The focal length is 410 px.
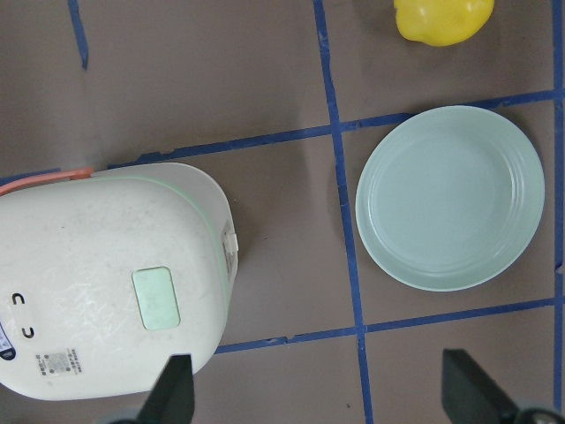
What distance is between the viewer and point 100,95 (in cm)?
43.1

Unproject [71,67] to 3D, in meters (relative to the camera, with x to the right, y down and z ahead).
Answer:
(-0.220, -0.150, 0.424)

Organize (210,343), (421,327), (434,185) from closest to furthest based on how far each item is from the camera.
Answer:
(210,343), (434,185), (421,327)

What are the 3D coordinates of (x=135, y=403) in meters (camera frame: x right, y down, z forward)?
(-0.186, 0.239, 0.513)

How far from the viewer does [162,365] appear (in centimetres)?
29.3

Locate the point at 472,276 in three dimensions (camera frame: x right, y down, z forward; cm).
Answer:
(21.1, 7.3, 46.1)

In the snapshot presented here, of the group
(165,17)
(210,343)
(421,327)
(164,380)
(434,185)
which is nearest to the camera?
(164,380)

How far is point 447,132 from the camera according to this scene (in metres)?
0.430

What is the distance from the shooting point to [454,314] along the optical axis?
0.489m

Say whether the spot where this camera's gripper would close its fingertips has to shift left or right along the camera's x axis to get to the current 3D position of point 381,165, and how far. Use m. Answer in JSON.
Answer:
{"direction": "right", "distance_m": 0.091}

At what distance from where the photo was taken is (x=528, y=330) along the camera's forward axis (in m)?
0.495

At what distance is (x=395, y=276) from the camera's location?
0.453 m

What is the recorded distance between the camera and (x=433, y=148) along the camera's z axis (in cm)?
43.6

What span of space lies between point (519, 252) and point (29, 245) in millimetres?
462

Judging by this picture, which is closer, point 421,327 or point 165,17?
point 165,17

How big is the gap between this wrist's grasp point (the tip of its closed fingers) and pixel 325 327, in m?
0.344

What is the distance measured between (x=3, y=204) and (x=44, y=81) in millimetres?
212

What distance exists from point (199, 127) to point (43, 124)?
0.167 m

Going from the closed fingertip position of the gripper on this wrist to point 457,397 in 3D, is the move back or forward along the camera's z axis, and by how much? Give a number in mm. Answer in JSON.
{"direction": "back", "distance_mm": 25}

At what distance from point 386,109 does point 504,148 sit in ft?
0.429

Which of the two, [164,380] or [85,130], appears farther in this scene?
[85,130]

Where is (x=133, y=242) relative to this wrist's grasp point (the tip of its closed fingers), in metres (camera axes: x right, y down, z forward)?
(-0.112, -0.037, 0.112)

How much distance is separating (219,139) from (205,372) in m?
0.284

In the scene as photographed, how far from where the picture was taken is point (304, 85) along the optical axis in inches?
16.91

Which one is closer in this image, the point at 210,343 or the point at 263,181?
the point at 210,343

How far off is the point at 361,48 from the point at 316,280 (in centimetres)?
25.8

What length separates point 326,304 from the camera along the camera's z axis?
0.485 meters
